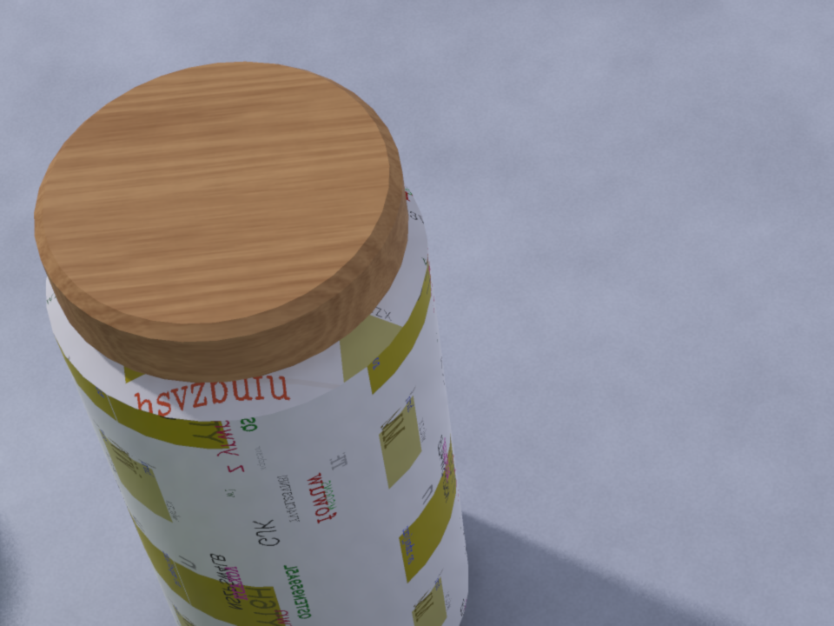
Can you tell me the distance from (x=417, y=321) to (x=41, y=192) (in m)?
0.067

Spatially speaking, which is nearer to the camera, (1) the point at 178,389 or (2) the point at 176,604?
(1) the point at 178,389

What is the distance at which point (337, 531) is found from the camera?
0.308m

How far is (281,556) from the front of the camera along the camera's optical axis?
1.017ft

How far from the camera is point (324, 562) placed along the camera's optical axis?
315 millimetres

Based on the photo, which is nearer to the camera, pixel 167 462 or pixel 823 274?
pixel 167 462

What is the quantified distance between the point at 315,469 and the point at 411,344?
2.7cm

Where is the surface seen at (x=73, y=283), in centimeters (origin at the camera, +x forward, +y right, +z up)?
(26.9, -5.5, 0.5)

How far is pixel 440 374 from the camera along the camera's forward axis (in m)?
0.316

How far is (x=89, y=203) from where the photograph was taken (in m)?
0.280

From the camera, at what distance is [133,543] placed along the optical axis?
40.4 centimetres

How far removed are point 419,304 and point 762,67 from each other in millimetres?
228

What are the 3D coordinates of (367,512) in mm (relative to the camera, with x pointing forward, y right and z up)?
(309, -9, -36)

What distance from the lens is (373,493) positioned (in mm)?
306

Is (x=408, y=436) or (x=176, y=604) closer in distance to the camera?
(x=408, y=436)

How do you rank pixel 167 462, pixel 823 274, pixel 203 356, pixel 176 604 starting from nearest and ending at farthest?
1. pixel 203 356
2. pixel 167 462
3. pixel 176 604
4. pixel 823 274

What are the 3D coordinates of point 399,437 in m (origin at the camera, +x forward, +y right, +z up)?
(0.302, -0.003, -0.022)

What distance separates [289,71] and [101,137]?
0.034 meters

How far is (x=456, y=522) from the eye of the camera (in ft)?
1.162

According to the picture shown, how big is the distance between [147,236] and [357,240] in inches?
1.36

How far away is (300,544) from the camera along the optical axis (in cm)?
30.8

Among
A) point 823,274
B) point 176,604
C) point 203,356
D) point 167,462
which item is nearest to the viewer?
point 203,356

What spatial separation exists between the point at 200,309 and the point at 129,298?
1.2cm
